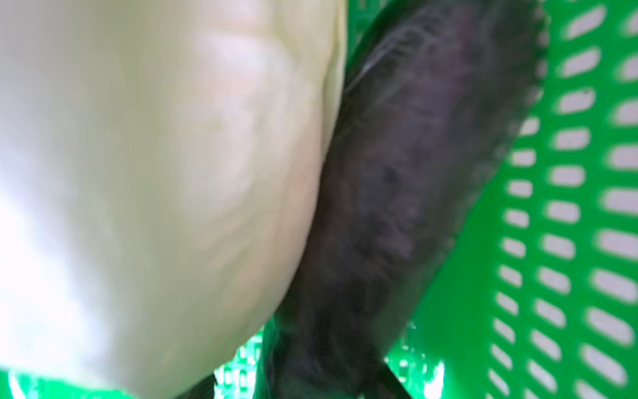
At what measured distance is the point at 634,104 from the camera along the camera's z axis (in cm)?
6.6

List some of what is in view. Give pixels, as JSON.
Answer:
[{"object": "dark eggplant", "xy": [411, 159]}]

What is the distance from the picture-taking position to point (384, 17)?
0.233 feet

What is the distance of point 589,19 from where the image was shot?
7.3cm

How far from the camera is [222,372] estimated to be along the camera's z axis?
11.7 cm

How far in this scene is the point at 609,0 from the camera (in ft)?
0.23

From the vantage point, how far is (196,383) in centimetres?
7.1

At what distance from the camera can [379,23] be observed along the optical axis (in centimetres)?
7.1
